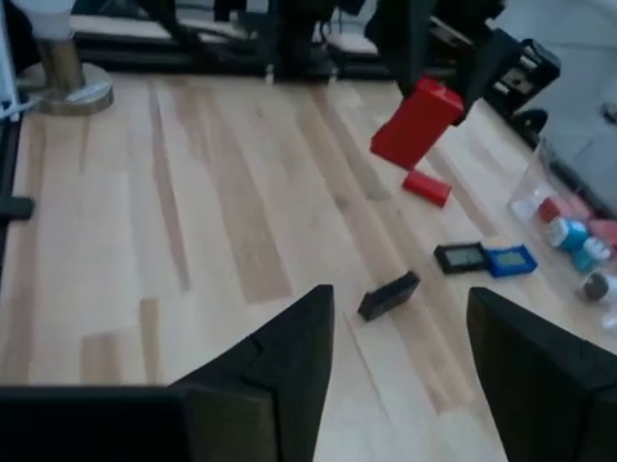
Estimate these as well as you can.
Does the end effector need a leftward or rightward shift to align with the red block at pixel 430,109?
Right.
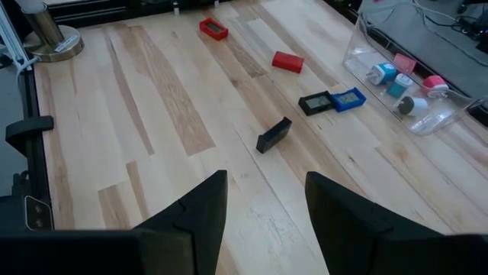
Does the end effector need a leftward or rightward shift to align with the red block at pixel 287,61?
Right.
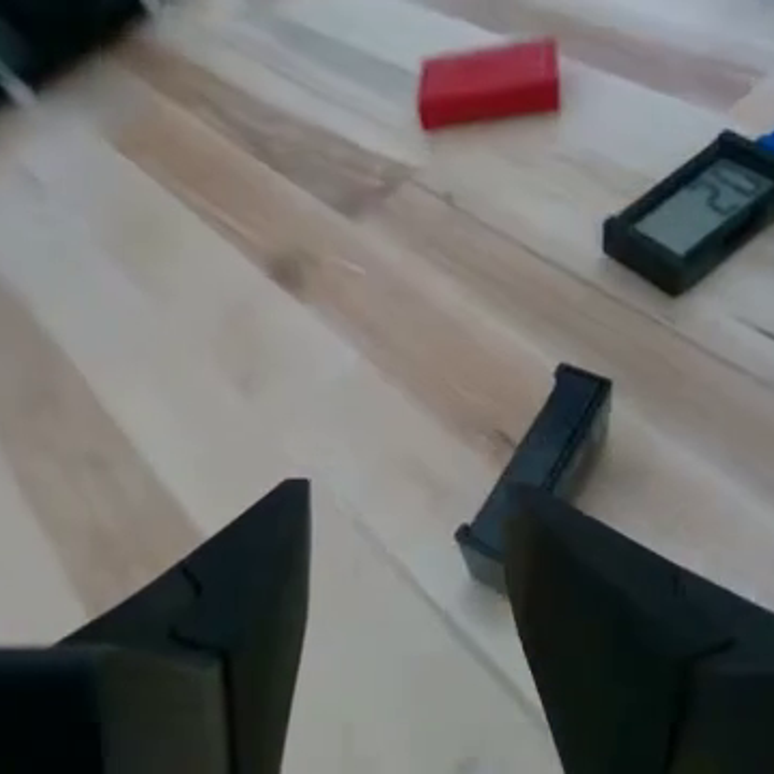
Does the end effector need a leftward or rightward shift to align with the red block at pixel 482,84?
Right.
